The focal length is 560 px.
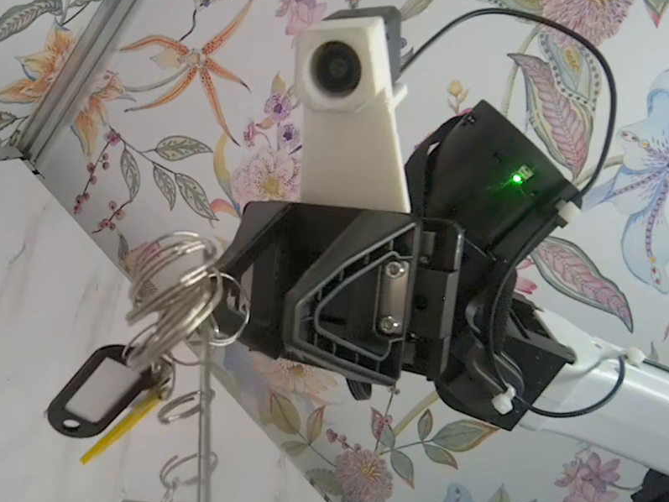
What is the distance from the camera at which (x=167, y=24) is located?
31.09 inches

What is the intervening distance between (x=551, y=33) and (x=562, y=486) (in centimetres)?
54.1

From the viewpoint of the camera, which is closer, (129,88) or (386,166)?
(386,166)

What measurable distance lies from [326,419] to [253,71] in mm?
489

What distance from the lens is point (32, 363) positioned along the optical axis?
54.4 centimetres

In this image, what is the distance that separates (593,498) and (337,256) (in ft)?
2.51

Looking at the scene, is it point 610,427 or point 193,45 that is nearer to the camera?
point 610,427

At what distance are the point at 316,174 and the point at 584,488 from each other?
73.0 cm

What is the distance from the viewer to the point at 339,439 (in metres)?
0.87

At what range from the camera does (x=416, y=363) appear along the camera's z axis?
0.866ft

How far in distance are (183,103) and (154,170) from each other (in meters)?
0.11

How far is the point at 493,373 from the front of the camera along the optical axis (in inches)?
13.41

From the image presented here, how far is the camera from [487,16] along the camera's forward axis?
2.416 feet

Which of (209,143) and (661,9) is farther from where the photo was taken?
(209,143)

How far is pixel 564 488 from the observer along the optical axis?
837 mm

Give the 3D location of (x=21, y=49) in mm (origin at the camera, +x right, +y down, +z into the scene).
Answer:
(-423, -257, 697)

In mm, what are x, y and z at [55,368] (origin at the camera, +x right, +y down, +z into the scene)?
(-306, 121, 569)

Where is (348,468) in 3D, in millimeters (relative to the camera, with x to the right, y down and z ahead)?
(14, 309, 880)

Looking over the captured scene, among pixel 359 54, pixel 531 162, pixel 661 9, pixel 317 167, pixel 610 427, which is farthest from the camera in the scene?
pixel 661 9

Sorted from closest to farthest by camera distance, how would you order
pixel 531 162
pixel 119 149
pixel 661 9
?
pixel 531 162, pixel 661 9, pixel 119 149

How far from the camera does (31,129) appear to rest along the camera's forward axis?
2.707 feet

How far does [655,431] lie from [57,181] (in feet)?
2.70

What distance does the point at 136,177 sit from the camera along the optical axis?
2.759 ft
